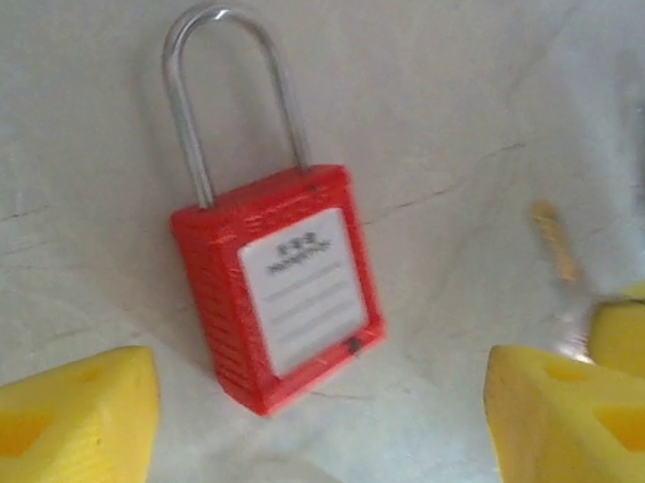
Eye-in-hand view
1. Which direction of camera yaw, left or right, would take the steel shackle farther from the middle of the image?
right
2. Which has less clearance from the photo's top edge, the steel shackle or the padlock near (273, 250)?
the steel shackle
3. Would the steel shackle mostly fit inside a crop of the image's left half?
yes
